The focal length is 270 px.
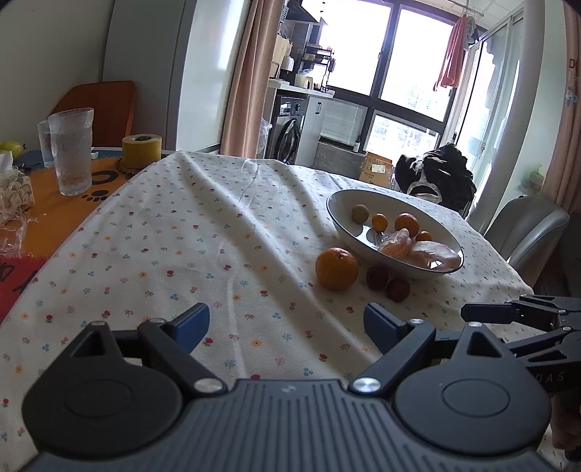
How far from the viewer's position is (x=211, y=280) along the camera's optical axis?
0.793ft

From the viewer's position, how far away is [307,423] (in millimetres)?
47

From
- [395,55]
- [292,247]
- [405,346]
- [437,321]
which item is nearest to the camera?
[405,346]

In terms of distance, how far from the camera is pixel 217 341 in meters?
0.19

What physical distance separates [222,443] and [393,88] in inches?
119.43

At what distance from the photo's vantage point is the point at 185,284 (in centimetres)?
22.9

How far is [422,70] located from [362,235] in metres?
2.77

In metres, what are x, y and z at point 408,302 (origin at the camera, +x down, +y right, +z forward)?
(0.067, 0.134, 0.272)

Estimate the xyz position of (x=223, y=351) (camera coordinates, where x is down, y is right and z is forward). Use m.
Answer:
(0.080, -0.047, 0.183)

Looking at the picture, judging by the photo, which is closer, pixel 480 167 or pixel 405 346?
pixel 405 346

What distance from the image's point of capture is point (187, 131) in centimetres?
95.0

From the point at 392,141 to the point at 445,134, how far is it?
0.60 meters

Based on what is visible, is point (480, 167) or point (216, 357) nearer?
point (216, 357)

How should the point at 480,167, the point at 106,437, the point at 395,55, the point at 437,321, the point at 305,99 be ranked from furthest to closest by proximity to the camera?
the point at 395,55
the point at 305,99
the point at 480,167
the point at 437,321
the point at 106,437

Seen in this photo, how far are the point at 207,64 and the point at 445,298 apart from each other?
1.09m

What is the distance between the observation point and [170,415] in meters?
0.05

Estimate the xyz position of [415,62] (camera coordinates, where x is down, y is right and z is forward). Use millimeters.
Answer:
(-1843, 1314, 2086)

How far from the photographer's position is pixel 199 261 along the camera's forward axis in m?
0.26

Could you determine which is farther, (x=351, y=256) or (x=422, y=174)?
(x=422, y=174)

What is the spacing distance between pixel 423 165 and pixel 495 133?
2.034 feet

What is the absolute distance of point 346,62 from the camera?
7.922 feet

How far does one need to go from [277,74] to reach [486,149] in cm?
147.4

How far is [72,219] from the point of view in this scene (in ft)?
0.88
